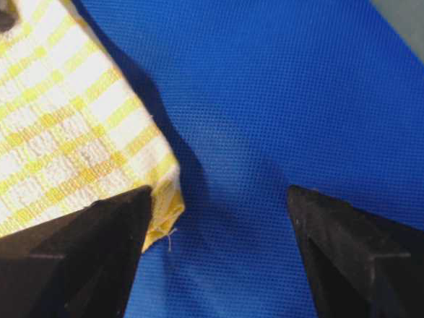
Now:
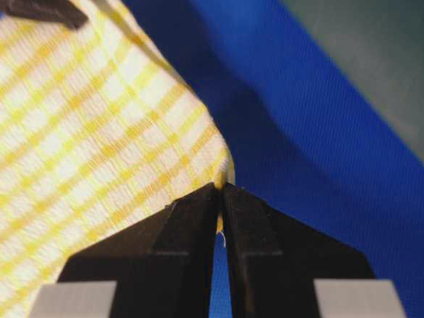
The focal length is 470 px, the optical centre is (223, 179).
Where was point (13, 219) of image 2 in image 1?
out of view
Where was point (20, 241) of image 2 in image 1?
out of view
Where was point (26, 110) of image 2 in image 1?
out of view
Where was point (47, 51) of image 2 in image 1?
out of view
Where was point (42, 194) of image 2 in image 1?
out of view
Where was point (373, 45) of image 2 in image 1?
out of view
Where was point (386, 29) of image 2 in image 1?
out of view
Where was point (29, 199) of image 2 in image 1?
out of view
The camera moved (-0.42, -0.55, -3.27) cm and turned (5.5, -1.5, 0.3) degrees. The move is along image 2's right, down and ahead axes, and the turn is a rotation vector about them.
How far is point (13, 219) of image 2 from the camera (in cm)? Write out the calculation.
In image 1: out of view, so can't triangulate
Depth ≈ 19.5 cm
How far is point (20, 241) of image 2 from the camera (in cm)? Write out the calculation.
In image 1: out of view, so can't triangulate
Depth ≈ 19.4 cm
